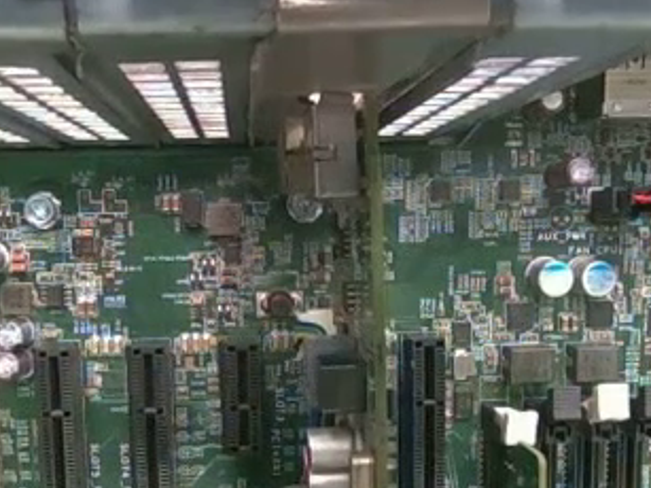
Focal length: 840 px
distance from the surface at (x=435, y=202) to the surface at (x=535, y=215) is roughly 0.023 meters
In this image, the depth of the surface at (x=535, y=215) is roughly 0.194 meters.
From the viewpoint of this photo, the surface at (x=626, y=368) is 0.197 meters away.
The surface at (x=18, y=474) sits 0.183 meters from the camera.
